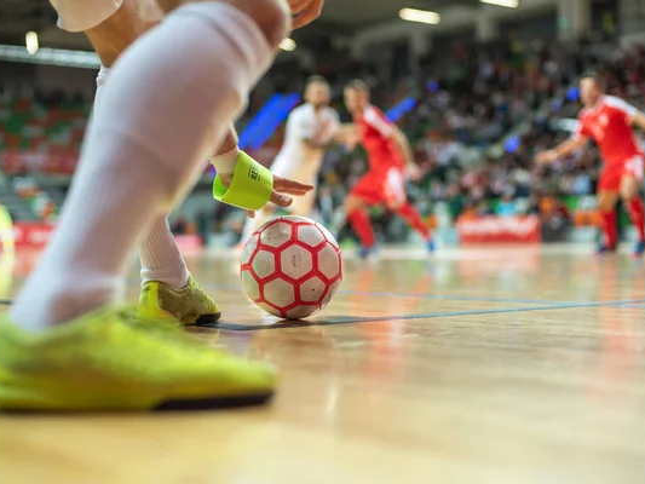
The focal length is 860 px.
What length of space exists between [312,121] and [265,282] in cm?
541

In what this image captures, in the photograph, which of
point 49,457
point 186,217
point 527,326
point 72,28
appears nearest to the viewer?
point 49,457

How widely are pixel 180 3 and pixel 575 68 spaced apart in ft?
52.5

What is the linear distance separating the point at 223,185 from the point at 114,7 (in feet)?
1.21

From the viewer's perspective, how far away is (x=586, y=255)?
7.28m

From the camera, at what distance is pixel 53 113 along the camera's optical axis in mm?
22148

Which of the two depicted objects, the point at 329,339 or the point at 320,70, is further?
the point at 320,70

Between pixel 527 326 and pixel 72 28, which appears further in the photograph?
pixel 527 326

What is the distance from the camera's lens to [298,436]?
2.53 ft

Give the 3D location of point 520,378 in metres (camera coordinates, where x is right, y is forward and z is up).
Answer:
(0.25, 1.09, -0.17)

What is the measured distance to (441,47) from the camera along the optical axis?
21.5 meters

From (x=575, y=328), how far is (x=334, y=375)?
749 mm

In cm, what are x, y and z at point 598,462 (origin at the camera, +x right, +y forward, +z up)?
(21, 67, -17)

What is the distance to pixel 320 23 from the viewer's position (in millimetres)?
21579

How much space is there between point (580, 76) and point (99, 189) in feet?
52.2

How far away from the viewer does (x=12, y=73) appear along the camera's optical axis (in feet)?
76.4

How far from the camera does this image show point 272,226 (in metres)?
2.07

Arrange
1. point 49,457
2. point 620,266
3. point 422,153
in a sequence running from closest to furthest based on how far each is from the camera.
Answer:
point 49,457 → point 620,266 → point 422,153

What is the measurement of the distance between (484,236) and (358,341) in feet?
41.3

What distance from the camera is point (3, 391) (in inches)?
34.5

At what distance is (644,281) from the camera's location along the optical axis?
3507 millimetres

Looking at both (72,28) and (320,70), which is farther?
(320,70)

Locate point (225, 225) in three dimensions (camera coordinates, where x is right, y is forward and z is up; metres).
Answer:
(-1.96, 17.41, 0.33)
